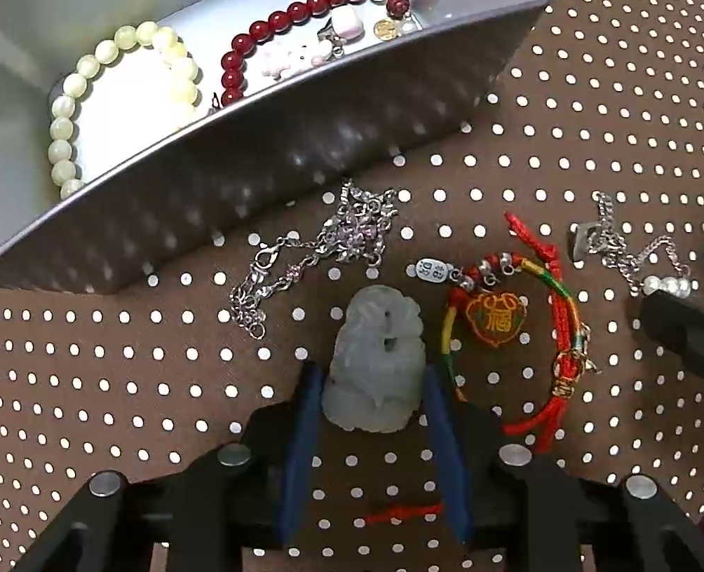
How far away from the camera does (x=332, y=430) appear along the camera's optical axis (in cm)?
12.4

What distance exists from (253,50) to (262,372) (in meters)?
0.107

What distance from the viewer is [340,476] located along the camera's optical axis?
123mm

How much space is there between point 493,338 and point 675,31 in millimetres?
174

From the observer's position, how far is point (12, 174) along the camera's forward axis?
0.338 ft

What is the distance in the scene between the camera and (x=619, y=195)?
0.425 feet

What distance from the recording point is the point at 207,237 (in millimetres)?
121

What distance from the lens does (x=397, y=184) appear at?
0.418 feet

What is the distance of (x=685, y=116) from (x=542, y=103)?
0.075 m

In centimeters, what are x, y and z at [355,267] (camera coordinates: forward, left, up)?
(12.6, -0.1, 0.5)

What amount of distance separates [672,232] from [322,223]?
129 mm

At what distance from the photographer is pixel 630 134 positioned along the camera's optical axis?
13.0 centimetres

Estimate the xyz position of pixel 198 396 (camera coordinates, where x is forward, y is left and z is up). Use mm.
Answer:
(123, 47, -34)

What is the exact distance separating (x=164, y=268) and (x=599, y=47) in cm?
18.0

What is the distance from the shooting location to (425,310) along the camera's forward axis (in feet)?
0.415

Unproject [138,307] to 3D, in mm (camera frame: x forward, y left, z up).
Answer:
(123, 67, -7)

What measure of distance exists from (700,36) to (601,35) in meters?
0.075

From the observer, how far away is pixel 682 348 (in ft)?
0.329
